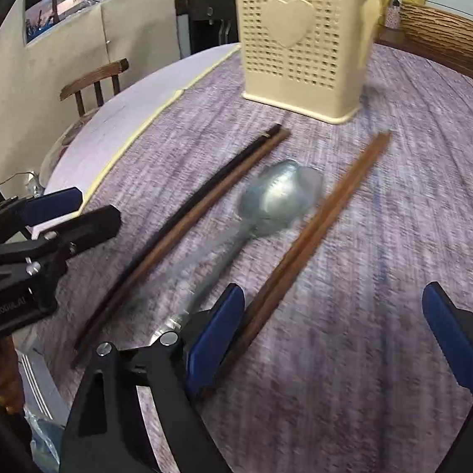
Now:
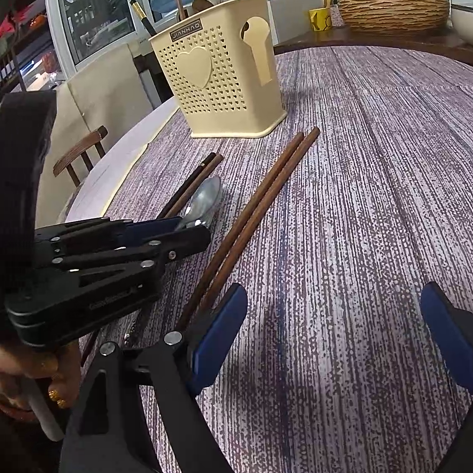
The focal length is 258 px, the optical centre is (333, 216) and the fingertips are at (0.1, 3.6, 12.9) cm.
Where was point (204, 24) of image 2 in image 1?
out of view
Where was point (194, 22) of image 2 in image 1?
out of view
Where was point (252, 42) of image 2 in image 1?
[368, 19]
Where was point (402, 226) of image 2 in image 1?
out of view
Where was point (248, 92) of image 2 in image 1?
[343, 72]
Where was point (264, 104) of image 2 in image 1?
[352, 90]
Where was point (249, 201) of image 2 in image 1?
[330, 197]
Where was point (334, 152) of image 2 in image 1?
[421, 168]
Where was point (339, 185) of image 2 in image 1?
[433, 209]
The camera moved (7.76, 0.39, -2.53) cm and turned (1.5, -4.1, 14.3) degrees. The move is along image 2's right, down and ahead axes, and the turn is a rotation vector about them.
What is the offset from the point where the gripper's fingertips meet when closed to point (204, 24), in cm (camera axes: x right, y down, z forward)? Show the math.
In image 1: out of view, so can't triangulate
Depth by eye ≈ 16.7 cm
Right of the camera ≈ -12.0 cm
Down from the camera ≈ -17.9 cm
Offset = (right, down, depth) - fingertips = (-12.0, -17.9, 16.7) - (0.1, 3.6, 12.9) = (-12.1, -21.5, 3.8) cm
Would the fingertips close on that exact spot? no
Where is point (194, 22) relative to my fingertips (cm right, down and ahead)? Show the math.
In image 1: out of view, so can't triangulate
Depth by eye ≈ 16.6 cm
Right of the camera ≈ -13.3 cm
Down from the camera ≈ -18.5 cm
Offset = (right, down, depth) - fingertips = (-13.3, -18.5, 16.6) - (0.1, 3.6, 12.9) = (-13.4, -22.1, 3.7) cm
Would the fingertips close on that exact spot? no
